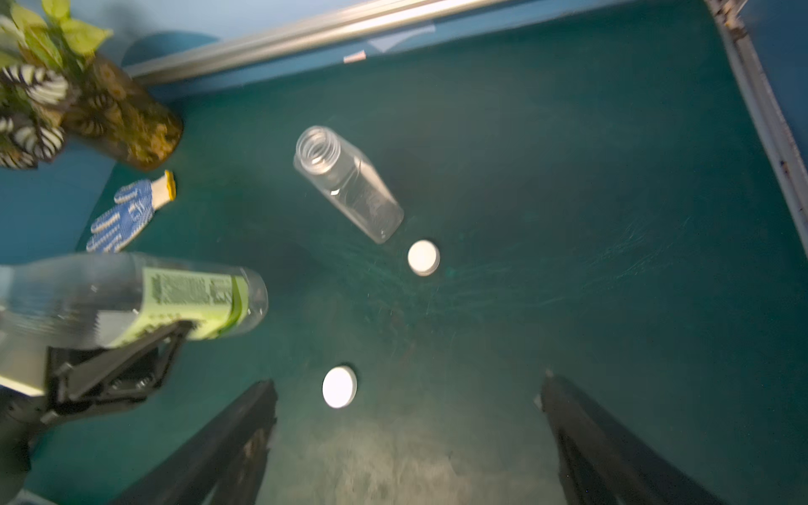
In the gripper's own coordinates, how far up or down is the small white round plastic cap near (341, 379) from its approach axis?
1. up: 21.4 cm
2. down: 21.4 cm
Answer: 2.
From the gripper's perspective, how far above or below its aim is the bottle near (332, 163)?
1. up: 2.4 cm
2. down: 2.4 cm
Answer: 1.
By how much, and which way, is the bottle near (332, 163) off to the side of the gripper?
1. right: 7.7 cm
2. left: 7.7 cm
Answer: 2.
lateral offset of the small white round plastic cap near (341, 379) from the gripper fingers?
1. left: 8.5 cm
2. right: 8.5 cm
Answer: 1.
